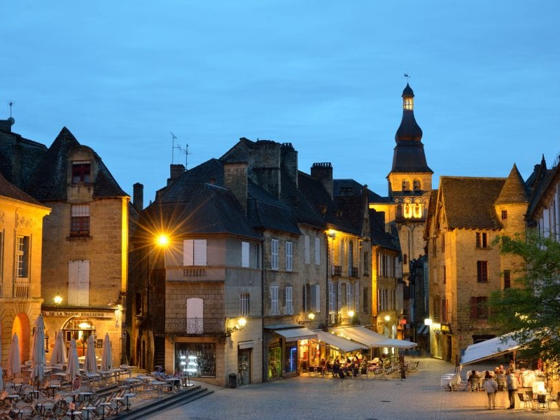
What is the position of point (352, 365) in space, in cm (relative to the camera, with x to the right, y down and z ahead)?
(364, 780, 4577)

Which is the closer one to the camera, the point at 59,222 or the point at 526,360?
the point at 526,360

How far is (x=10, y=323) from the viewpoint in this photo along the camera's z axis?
34055 mm

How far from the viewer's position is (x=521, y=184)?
188ft

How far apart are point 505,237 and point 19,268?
19.3m

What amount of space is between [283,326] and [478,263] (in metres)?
19.0

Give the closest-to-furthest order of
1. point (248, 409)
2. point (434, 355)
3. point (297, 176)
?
point (248, 409) < point (297, 176) < point (434, 355)

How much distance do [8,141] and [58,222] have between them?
553cm

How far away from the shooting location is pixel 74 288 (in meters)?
40.5

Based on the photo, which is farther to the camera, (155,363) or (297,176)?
(297,176)

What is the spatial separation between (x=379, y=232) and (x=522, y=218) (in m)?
12.4

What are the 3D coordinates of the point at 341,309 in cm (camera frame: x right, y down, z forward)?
(363, 592, 5399)

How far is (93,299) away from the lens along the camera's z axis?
132 feet

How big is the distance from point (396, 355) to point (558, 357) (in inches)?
1531

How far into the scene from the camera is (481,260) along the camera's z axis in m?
58.6

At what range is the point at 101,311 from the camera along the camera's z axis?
39.9 m

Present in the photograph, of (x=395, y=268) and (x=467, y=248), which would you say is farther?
(x=395, y=268)

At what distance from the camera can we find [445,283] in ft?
202

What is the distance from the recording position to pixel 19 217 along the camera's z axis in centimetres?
3487

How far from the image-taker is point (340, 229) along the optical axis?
53.5 m

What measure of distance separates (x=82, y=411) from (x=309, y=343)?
2336 centimetres

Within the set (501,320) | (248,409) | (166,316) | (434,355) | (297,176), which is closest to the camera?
(501,320)

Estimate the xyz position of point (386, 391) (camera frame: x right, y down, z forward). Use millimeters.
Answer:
(4394, 7527, 37709)
